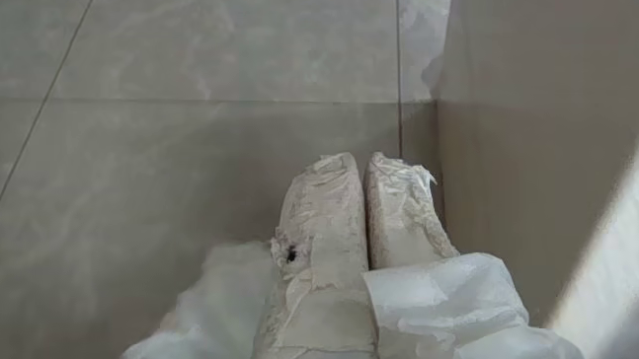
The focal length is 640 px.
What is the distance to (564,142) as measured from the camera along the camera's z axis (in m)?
0.37

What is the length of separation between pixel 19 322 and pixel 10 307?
0.03 meters

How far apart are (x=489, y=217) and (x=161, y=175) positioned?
56.8 centimetres

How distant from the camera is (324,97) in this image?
42.88 inches

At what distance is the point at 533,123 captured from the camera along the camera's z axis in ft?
1.45

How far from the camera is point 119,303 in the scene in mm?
841

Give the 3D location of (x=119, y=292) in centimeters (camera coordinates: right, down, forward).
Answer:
(-27.4, 15.5, 85.2)

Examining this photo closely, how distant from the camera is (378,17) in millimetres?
1227

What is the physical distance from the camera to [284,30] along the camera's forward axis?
121.3 cm

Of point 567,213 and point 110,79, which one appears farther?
point 110,79

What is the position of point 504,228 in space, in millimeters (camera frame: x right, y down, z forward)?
(149, 41, 519)

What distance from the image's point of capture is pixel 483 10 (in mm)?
659

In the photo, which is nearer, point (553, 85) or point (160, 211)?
point (553, 85)

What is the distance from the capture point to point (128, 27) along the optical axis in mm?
1232

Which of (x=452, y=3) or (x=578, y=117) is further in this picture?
(x=452, y=3)

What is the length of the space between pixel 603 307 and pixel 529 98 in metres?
0.16

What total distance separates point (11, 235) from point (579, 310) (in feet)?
2.69

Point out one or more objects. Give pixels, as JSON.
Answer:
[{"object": "trash bag", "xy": [495, 358]}]
